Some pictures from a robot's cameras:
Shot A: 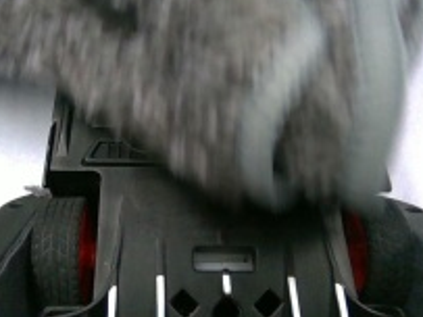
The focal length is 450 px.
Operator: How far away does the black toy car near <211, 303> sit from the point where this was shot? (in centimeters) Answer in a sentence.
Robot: The camera is 6.7 centimetres from the black toy car near <211, 303>.
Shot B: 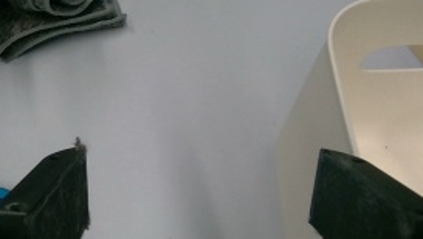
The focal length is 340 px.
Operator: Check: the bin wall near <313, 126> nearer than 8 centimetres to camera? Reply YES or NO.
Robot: NO
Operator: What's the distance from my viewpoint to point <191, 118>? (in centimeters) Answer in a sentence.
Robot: I'd estimate 32.3 centimetres.
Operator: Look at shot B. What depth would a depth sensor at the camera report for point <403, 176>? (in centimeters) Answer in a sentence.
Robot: It's about 30.9 centimetres away.
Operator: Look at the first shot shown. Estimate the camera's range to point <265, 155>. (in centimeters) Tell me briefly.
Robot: 7.9 centimetres, roughly.
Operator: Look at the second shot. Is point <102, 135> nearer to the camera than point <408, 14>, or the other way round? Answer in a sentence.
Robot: Point <408, 14> is the nearer one.
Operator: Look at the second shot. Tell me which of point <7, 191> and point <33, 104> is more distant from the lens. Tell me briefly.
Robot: Looks like point <33, 104>.
